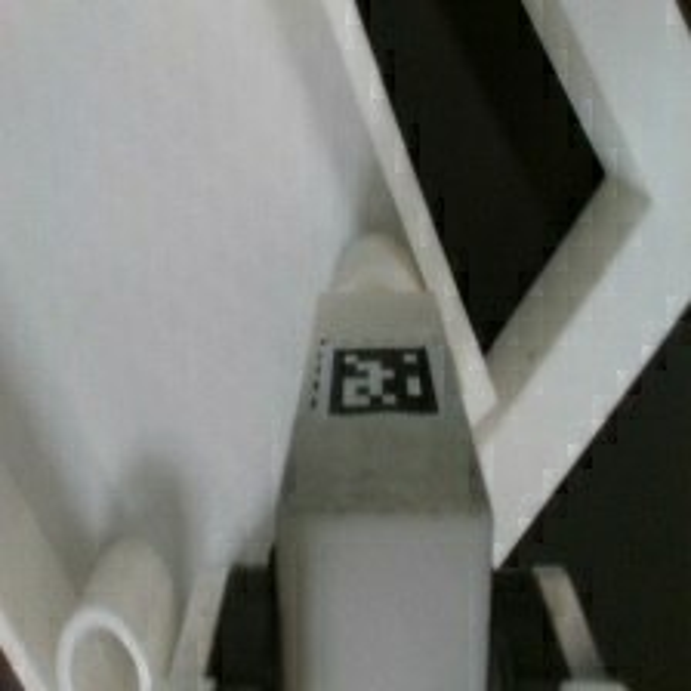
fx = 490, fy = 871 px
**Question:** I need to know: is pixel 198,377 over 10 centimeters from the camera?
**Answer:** yep

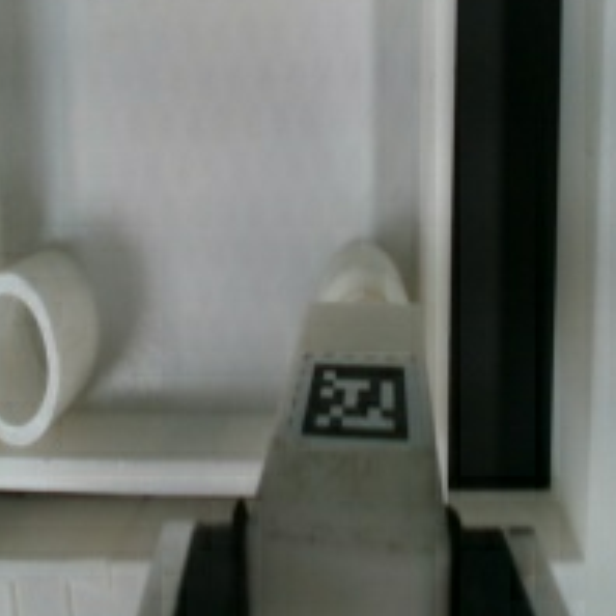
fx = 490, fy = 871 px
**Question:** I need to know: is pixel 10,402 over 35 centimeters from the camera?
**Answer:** nope

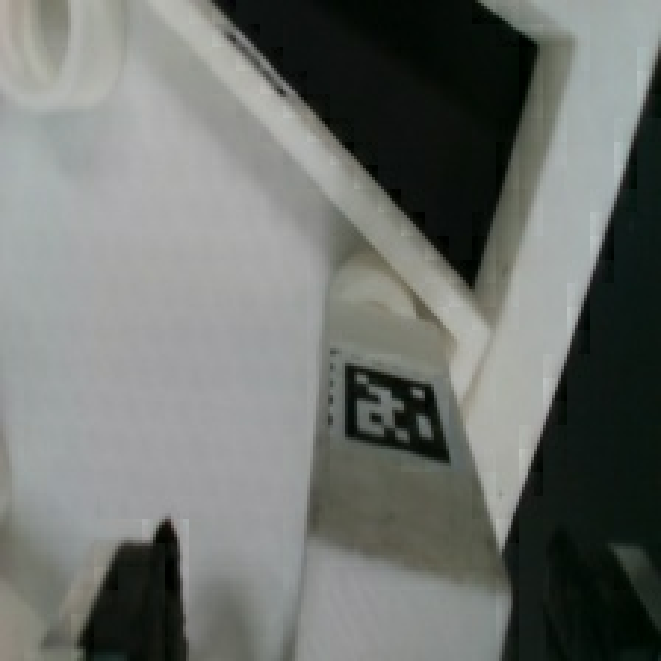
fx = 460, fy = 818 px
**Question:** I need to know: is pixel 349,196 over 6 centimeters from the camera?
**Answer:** yep

